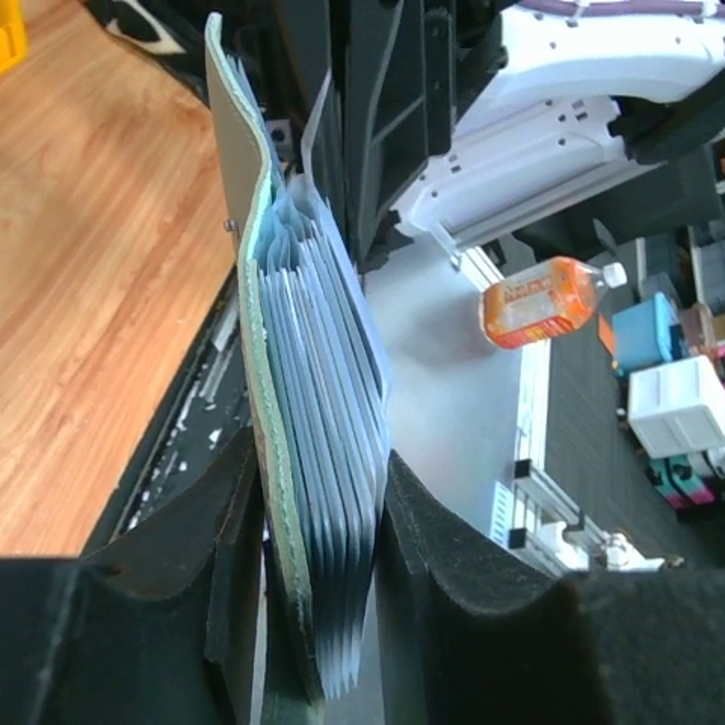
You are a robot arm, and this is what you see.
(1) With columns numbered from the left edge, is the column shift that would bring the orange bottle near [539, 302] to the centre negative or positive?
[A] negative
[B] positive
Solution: [A]
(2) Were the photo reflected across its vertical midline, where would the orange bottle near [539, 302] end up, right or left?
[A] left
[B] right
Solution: [A]
